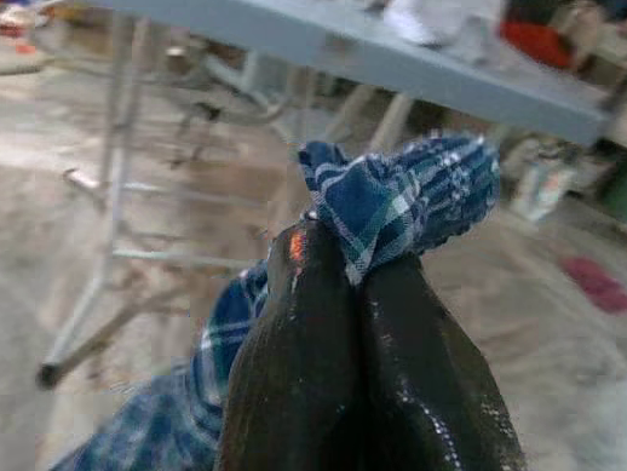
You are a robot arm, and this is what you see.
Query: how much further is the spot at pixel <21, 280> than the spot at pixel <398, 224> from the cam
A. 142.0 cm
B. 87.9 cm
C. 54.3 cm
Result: B. 87.9 cm
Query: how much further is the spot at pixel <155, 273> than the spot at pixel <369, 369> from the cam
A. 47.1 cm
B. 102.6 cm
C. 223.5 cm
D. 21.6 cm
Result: B. 102.6 cm
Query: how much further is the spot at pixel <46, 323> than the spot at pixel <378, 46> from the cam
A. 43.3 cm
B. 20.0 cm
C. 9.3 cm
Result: A. 43.3 cm
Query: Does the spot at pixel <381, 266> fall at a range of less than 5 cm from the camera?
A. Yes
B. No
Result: B. No
